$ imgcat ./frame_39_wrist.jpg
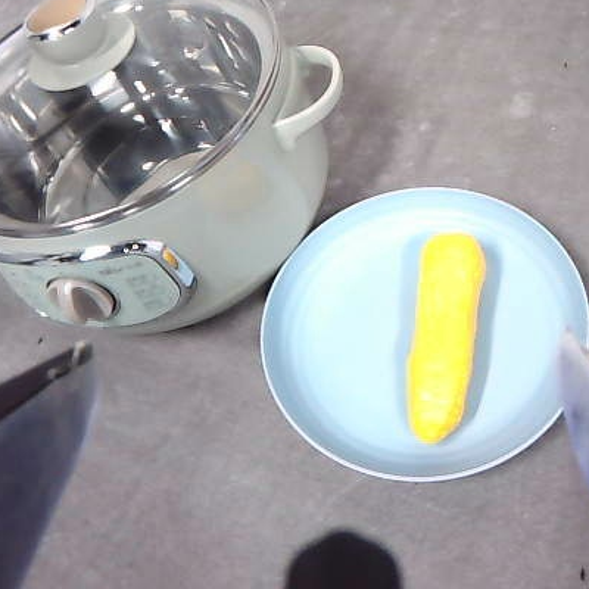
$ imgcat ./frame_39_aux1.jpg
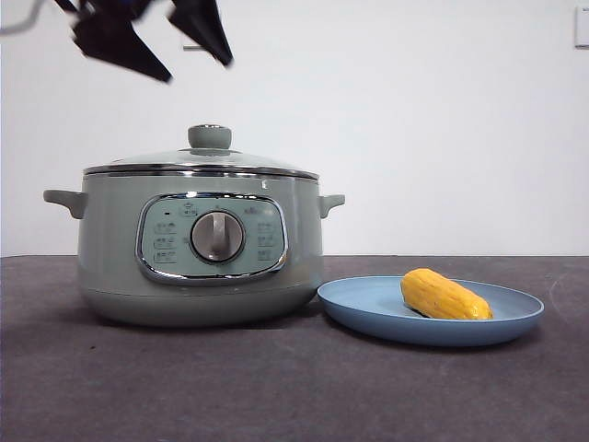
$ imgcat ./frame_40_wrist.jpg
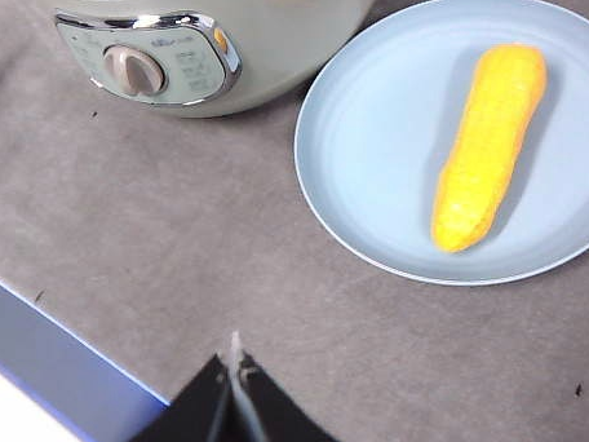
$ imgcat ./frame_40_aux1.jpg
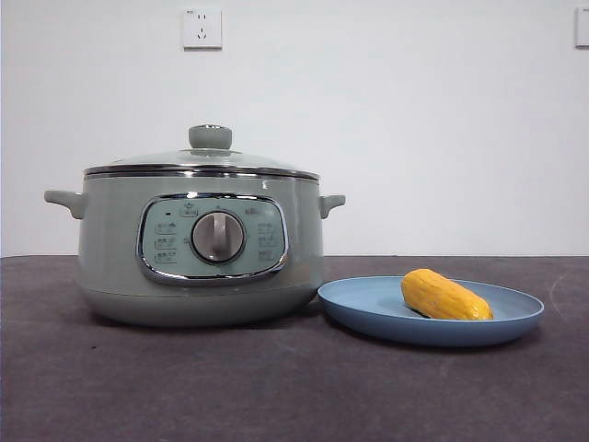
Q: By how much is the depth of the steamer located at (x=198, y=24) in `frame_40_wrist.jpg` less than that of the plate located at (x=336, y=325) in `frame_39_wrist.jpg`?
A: 0.106 m
